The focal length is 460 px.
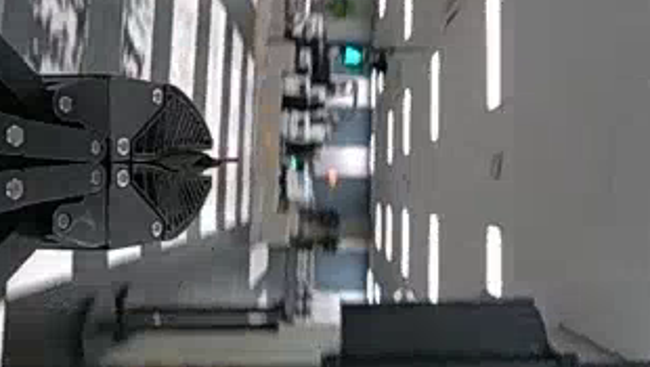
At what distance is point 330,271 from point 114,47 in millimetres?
11632

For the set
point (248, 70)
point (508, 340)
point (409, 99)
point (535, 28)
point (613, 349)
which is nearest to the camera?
point (508, 340)

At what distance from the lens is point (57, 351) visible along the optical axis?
1.969 metres

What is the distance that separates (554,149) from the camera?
10.088 feet

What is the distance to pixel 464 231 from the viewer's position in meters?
5.097

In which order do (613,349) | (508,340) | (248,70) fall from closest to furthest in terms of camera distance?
(508,340) < (613,349) < (248,70)

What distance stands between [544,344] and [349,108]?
11.358 metres

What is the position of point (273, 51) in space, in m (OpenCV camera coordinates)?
(-0.744, -1.941, 6.620)

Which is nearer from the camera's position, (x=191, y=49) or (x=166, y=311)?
(x=166, y=311)

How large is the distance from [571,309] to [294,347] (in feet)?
6.003

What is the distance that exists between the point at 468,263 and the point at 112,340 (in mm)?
3709

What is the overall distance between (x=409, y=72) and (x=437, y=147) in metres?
2.516

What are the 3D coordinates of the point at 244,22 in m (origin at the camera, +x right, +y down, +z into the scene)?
(-0.978, -1.974, 5.509)

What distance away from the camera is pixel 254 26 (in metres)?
6.283

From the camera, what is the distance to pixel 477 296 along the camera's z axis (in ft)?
15.321

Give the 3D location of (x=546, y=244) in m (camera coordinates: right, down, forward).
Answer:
(1.610, 0.444, 3.217)

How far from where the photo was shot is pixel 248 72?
19.307ft

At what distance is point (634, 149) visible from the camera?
226.0cm

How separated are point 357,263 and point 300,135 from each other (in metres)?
5.148

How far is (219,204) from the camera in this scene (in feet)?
15.099

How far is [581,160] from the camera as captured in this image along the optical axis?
274.5 centimetres

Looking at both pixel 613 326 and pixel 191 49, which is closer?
pixel 613 326
